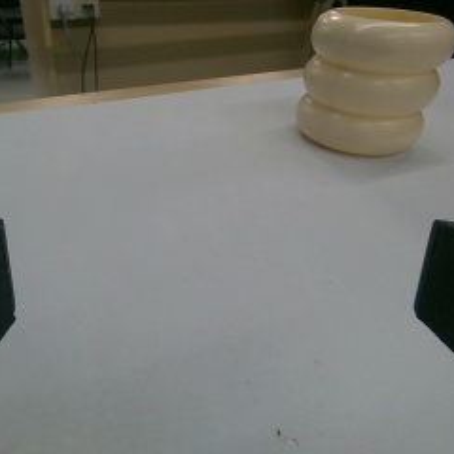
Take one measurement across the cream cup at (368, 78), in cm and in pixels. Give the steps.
True size ≈ 9.9 cm
Endpoints: (306, 66), (436, 93)
Size in pixels = √((436 − 306)² + (93 − 66)²) = 133 px
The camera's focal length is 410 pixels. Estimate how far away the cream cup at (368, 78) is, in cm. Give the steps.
Distance from the camera = focal length × true size ÷ size in pixels = 410 × 9.9 ÷ 133 = 30.5 cm
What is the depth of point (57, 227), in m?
0.246
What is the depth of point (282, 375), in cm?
16.5
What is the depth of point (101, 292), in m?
0.201
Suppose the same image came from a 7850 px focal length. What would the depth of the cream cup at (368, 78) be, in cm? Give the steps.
Distance from the camera = focal length × true size ÷ size in pixels = 7850 × 9.9 ÷ 133 = 584.3 cm
